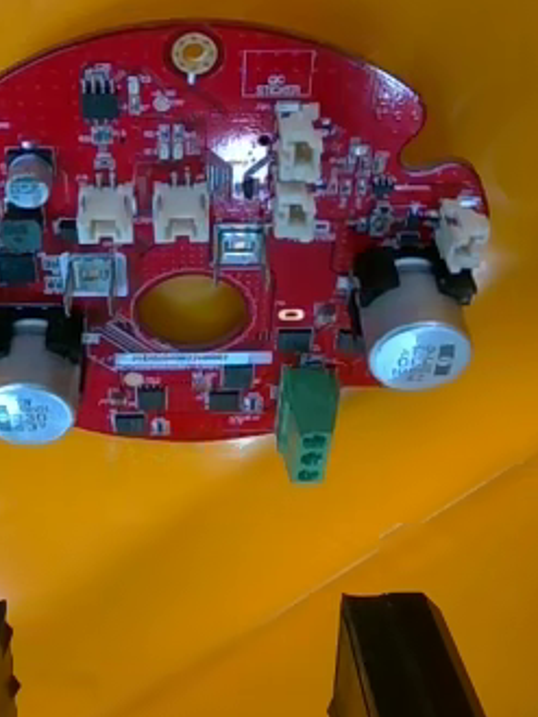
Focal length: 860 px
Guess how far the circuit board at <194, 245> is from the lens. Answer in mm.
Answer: Its depth is about 134mm.
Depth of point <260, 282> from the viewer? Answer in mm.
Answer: Approximately 143mm.
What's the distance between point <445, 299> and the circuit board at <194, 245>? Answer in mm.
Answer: 39mm
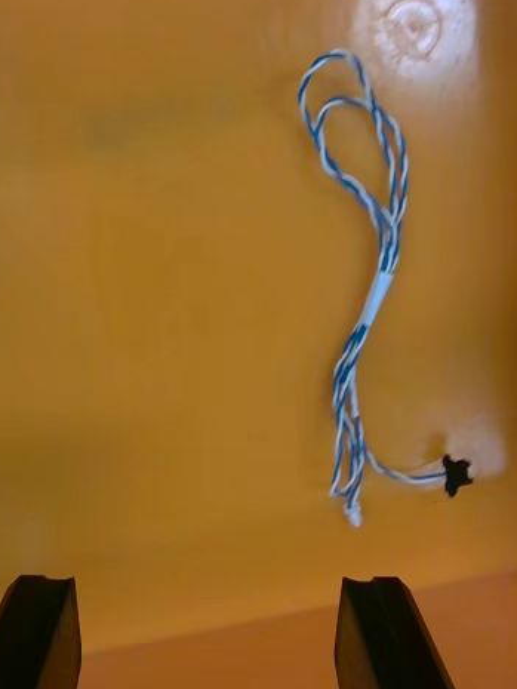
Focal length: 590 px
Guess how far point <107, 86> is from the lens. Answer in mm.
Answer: Its depth is about 174mm.
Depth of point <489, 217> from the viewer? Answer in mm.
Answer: Approximately 203mm.
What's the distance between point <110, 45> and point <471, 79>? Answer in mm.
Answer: 114mm
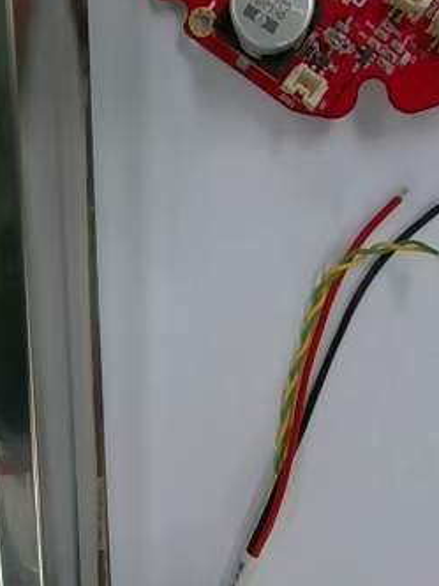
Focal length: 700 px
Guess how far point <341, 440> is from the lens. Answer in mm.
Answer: Its depth is about 182mm.
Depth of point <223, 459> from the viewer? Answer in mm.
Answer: Approximately 180mm.
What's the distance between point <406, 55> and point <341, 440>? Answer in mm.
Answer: 94mm
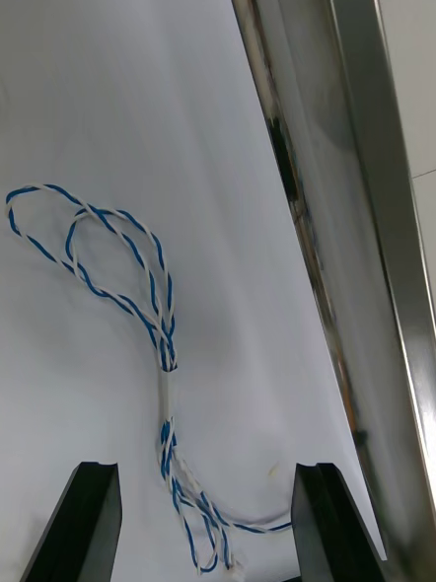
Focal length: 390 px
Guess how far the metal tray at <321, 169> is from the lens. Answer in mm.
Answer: Its depth is about 111mm.
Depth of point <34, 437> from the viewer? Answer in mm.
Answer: Approximately 140mm.
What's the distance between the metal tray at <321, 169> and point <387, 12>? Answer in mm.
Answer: 54mm
